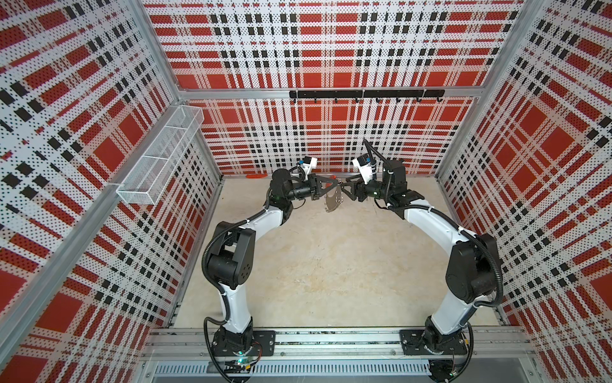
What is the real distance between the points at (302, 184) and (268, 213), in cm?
17.3
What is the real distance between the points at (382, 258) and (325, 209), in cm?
30.7
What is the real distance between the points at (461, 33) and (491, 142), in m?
0.408
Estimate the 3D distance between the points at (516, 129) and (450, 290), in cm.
64.0
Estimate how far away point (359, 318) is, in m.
0.796
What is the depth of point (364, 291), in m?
0.863
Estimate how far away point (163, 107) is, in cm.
86.1
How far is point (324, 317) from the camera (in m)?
0.803
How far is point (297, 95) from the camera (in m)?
0.912
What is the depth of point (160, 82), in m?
0.854
